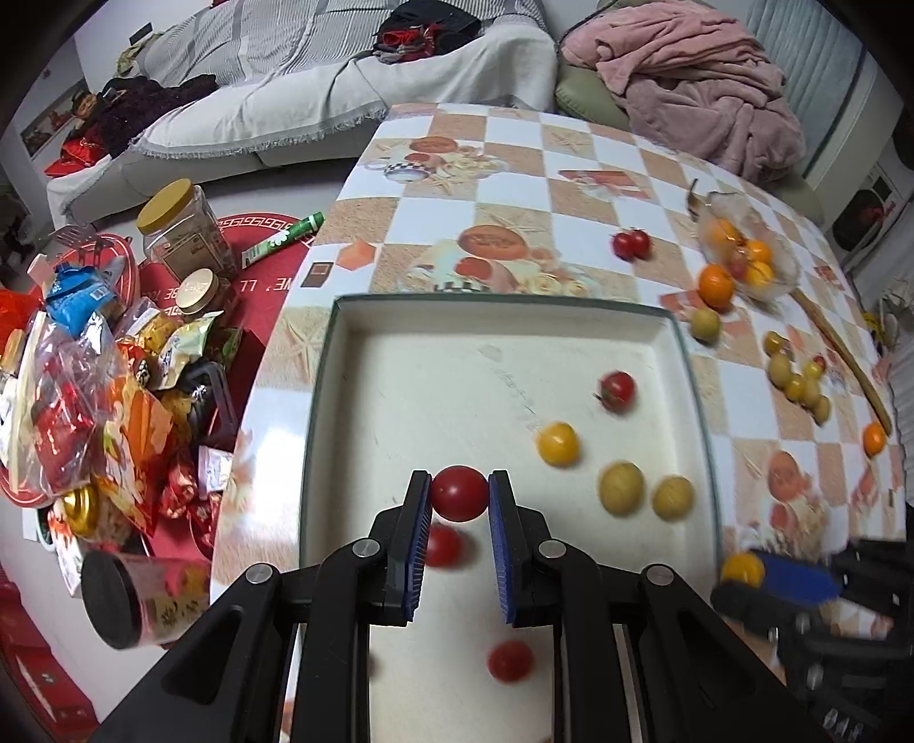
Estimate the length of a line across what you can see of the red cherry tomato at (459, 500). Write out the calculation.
Real size ≈ 1.9 cm
Opposite edges: (459, 465), (459, 521)
Size in pixels = 521 − 465 = 56 px
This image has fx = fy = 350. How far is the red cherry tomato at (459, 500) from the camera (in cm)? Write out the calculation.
Depth = focal length × real size ÷ size in pixels = 350 × 1.9 ÷ 56 = 11.9 cm
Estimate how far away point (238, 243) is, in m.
0.510
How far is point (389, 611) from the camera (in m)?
0.067
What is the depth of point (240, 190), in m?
1.103
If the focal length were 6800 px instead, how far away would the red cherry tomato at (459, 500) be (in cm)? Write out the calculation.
Depth = focal length × real size ÷ size in pixels = 6800 × 1.9 ÷ 56 = 230.7 cm
